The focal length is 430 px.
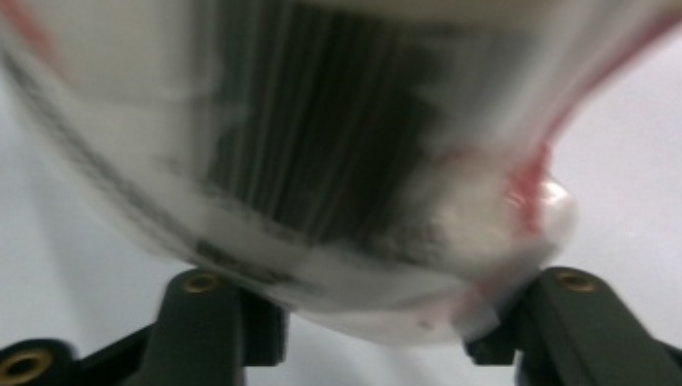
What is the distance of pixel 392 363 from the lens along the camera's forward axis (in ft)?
0.43

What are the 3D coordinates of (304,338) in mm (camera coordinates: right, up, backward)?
(-12, -46, -135)

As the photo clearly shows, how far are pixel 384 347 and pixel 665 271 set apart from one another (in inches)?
3.97

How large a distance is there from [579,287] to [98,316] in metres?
0.14

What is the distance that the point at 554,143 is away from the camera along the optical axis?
17.5 cm

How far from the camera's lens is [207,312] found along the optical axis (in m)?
0.06

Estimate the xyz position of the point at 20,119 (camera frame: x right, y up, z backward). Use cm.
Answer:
(-16.3, 3.7, -20.8)

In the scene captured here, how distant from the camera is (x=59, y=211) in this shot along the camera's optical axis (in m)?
0.17

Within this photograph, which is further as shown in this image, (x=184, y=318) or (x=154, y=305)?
(x=154, y=305)

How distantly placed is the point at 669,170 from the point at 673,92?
5.7cm

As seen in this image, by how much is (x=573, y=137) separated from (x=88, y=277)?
8.16 inches

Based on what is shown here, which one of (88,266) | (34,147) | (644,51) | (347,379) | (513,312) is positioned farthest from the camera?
(644,51)

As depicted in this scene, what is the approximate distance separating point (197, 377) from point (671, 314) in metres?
0.15

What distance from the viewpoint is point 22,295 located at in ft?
0.48

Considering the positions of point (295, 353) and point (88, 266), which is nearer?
point (295, 353)

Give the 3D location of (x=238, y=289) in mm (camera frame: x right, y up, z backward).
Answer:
(-17, -16, -72)

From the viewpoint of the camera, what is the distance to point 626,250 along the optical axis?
153mm

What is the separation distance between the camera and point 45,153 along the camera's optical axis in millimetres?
193

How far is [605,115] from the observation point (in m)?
0.20

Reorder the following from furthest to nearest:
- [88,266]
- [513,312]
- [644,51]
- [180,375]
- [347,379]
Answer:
[644,51] → [88,266] → [347,379] → [513,312] → [180,375]

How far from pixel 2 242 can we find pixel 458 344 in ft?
0.57

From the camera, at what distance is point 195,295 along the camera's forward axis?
6.8 centimetres

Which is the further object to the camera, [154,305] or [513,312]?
[154,305]
